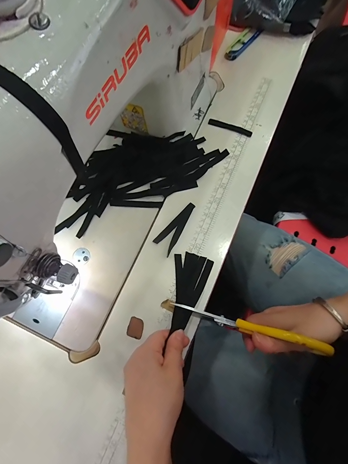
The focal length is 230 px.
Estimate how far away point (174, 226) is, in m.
0.332
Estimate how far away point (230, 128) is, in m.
0.375
